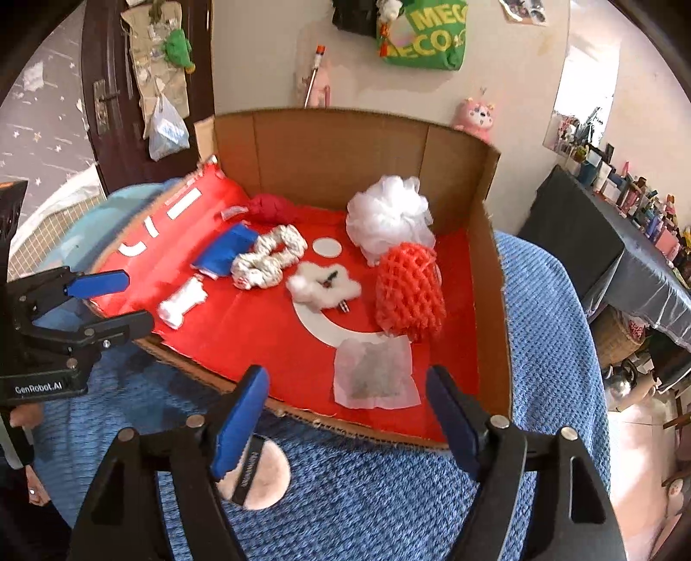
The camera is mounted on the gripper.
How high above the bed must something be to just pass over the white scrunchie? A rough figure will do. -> Its top is 3 cm up.
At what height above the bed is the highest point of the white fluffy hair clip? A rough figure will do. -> It reaches 2 cm.
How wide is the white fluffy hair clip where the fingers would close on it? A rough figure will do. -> Roughly 6 cm.
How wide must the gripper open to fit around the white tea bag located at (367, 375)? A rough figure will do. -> Approximately 6 cm.
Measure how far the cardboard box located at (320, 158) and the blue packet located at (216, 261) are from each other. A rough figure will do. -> 17 cm
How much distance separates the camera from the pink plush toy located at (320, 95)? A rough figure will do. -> The depth is 90 cm.
